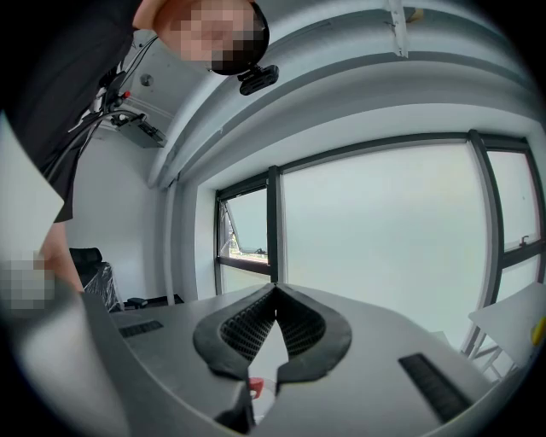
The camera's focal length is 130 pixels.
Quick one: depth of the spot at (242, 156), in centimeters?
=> 90.2 cm.
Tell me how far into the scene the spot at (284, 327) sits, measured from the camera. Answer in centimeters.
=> 8.8 cm.
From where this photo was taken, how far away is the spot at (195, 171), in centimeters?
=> 141.3 cm.
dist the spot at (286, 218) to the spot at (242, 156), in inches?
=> 23.2 in.
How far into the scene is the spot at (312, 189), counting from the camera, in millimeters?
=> 920 mm.
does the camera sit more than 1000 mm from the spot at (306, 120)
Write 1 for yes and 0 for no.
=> 0
